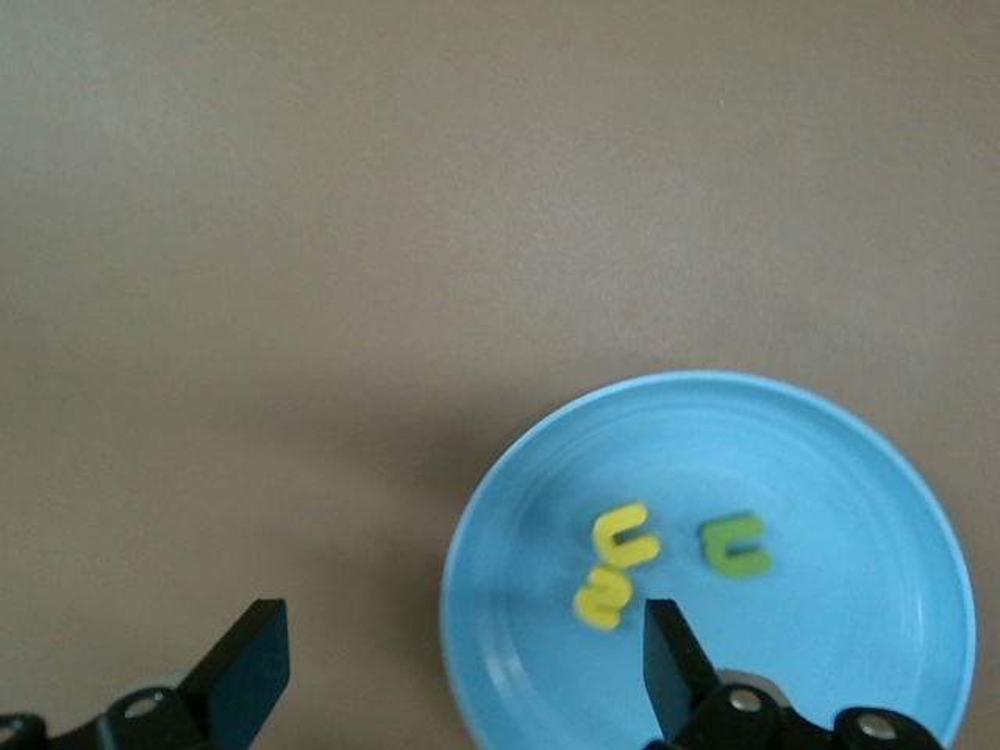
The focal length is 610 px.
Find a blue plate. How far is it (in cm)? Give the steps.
Pixel: (874, 453)
Endpoints: (445, 563), (962, 557)
Apparent size = √((962 − 445)² + (563 − 557)²) = 517 px
Actual size ≈ 18.9 cm
Depth = focal length × actual size ÷ apparent size = 610 × 18.9 ÷ 517 = 22.3 cm
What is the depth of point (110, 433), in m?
0.282
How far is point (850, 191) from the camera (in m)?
0.237
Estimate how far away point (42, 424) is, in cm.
28.6
